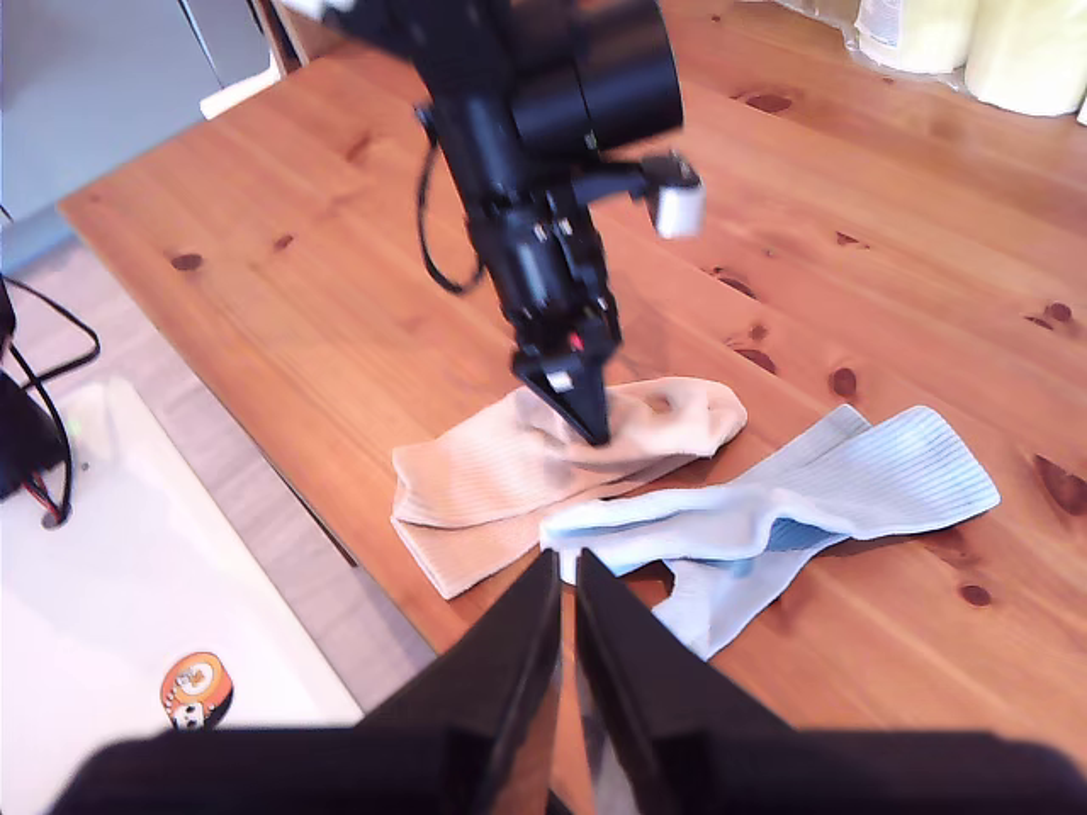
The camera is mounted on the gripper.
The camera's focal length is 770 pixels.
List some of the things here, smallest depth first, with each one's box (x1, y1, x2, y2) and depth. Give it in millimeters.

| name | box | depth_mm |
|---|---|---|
| light blue cloth | [540, 406, 1000, 659] | 384 |
| orange round sticker | [161, 652, 233, 730] | 405 |
| white paper towel roll | [966, 0, 1087, 115] | 595 |

